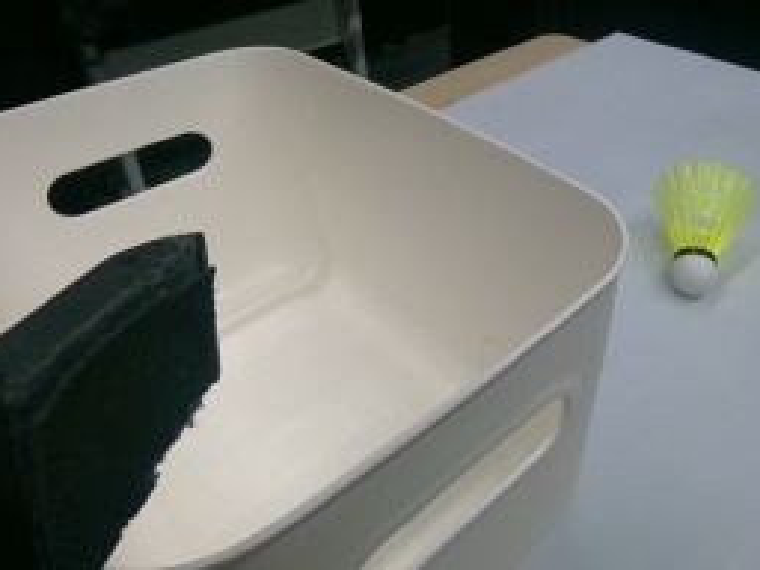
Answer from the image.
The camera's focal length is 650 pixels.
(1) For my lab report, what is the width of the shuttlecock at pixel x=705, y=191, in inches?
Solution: around 1.8 inches
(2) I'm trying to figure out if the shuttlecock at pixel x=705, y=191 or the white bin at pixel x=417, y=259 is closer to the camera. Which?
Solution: the white bin
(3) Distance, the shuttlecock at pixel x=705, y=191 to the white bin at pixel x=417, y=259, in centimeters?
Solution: around 19.8 centimeters
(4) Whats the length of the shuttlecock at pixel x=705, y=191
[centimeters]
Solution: around 7.5 centimeters
